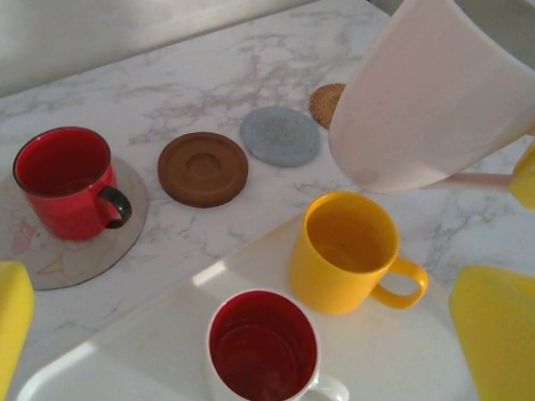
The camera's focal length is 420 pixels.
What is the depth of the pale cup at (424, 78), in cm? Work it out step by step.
Actual size: about 7.1 cm
Edge pixels: (376, 40), (506, 144)
Size in pixels = sqrt((506 - 376)^2 + (144 - 40)^2) = 166 px
Depth = focal length * actual size / size in pixels = 420 * 7.1 / 166 = 18.0 cm
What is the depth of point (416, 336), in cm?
38.9
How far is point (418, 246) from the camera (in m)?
0.458
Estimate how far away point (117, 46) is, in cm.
63.7
